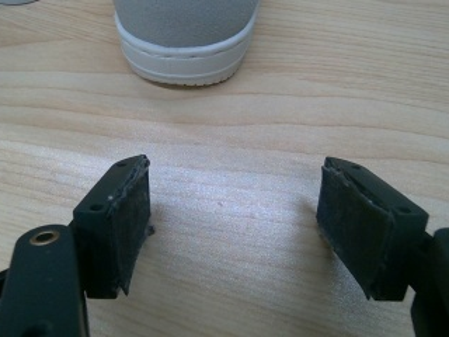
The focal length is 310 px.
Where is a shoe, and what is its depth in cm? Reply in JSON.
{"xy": [187, 37], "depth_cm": 11.2}
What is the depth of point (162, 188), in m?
0.112
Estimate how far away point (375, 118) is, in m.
0.128
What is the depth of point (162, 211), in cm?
10.8
